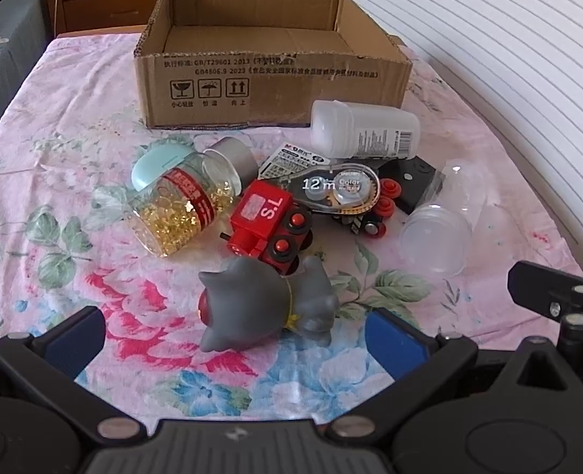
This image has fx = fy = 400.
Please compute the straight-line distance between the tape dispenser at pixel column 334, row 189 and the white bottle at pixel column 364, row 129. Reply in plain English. From the tape dispenser at pixel column 334, row 189 to the white bottle at pixel column 364, row 129 it is 7.1cm.
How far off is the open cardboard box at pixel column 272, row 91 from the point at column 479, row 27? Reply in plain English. As the crow flies, the point at column 479, row 27 to the open cardboard box at pixel column 272, row 91 is 44.2cm.
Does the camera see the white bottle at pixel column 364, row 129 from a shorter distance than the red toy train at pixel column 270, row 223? No.
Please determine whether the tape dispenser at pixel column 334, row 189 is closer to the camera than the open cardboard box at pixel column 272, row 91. Yes.
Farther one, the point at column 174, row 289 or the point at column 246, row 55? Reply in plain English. Comparing the point at column 174, row 289 with the point at column 246, row 55, the object at greater depth is the point at column 246, row 55.
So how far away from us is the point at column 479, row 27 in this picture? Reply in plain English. From the look of it, the point at column 479, row 27 is 53.9cm from the camera.
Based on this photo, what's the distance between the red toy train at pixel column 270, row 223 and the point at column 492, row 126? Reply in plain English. The red toy train at pixel column 270, row 223 and the point at column 492, row 126 sit about 50.9cm from each other.
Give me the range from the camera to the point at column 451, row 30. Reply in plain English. From the viewpoint of this photo, the point at column 451, row 30 is 59.9cm away.
